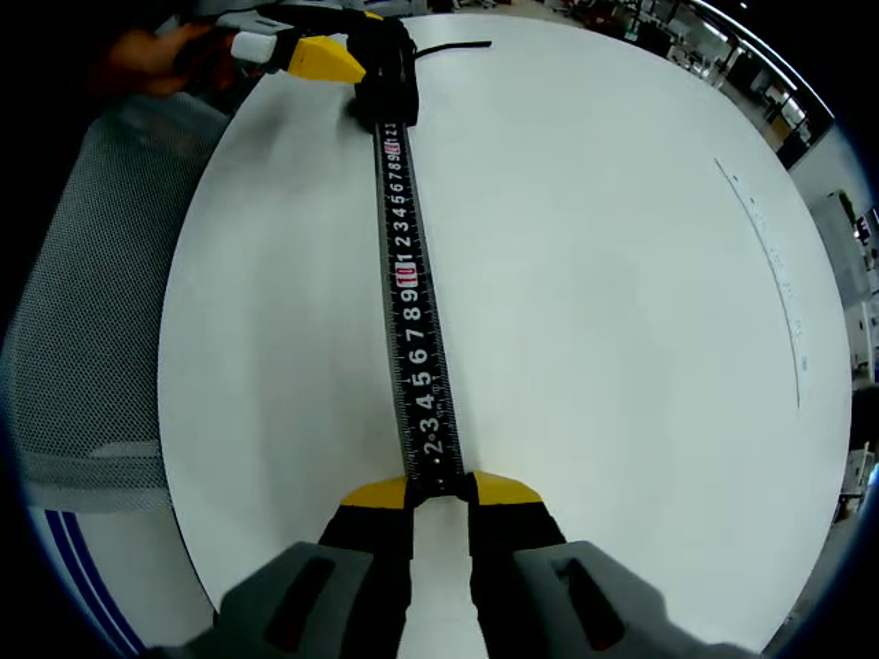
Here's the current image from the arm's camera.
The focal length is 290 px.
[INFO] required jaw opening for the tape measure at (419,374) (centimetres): 2.2
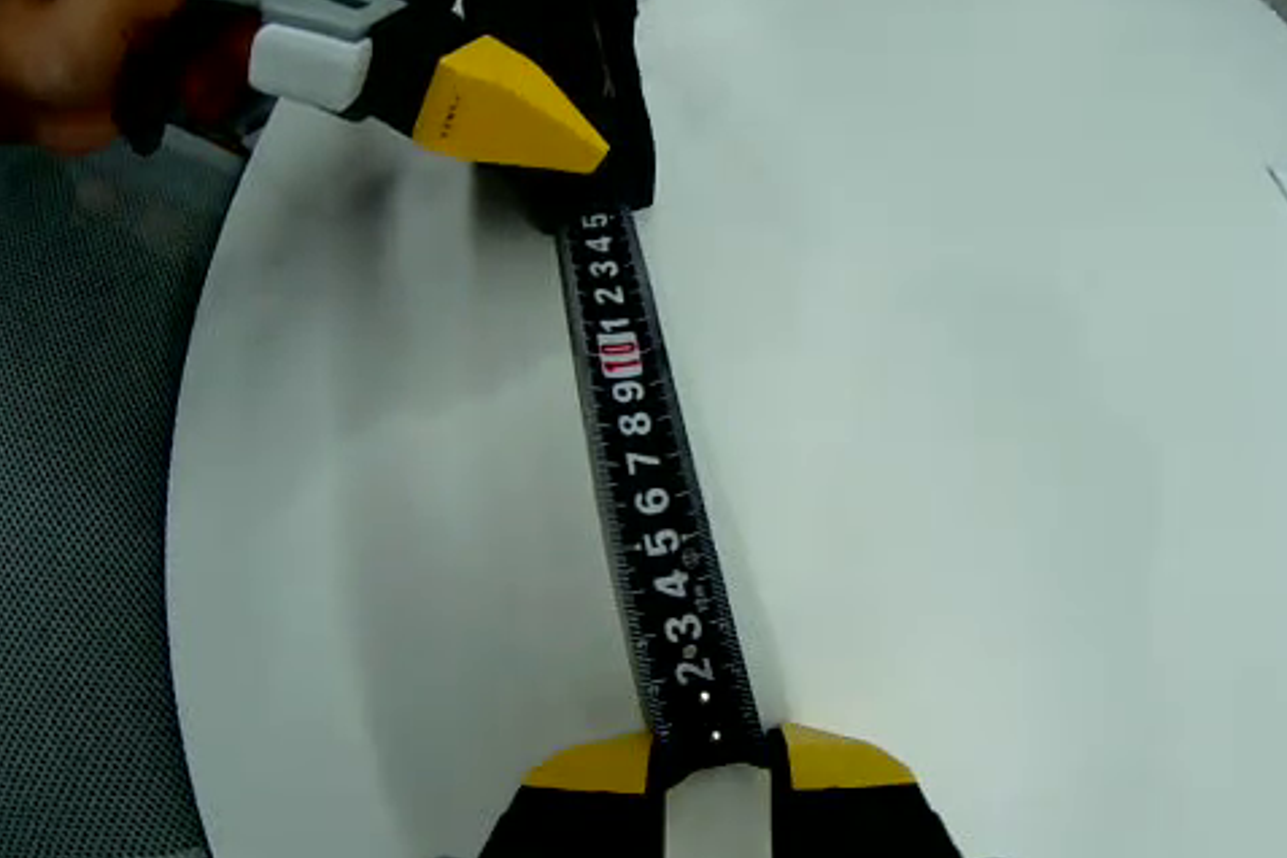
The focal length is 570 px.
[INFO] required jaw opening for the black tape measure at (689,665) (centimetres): 2.2
